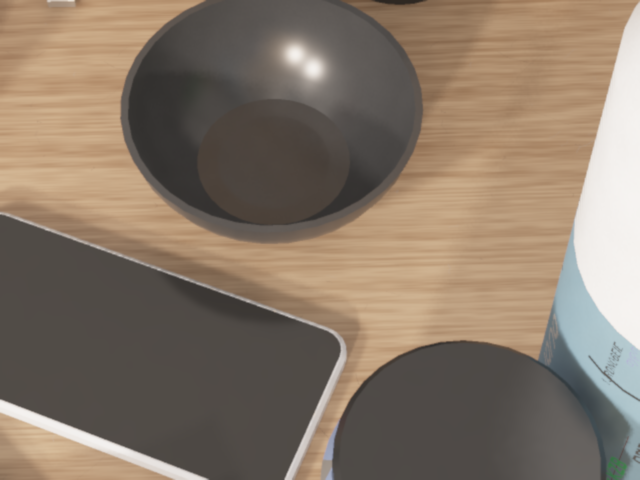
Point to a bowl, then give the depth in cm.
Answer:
(271,116), 66.7 cm

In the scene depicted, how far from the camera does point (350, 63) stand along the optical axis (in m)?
0.66

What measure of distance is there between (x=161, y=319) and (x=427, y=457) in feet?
0.60

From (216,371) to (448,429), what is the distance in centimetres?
15.9

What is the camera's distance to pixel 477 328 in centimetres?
62.0

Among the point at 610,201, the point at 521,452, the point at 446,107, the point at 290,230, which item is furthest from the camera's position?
the point at 446,107

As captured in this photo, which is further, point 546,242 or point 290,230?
point 546,242

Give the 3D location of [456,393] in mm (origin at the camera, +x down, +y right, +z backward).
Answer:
(44, 40, -467)

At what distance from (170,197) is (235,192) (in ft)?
0.17

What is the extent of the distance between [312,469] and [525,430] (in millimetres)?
145

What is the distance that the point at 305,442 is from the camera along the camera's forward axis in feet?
1.93

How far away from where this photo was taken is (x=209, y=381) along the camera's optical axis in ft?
1.96

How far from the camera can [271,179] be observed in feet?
2.14

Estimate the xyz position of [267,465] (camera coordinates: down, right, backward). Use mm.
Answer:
(81, -19, -581)

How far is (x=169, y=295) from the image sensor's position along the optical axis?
24.32 inches

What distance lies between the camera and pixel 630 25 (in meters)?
0.40

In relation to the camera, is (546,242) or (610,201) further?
(546,242)

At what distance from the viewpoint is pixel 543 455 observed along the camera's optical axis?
45.7 centimetres
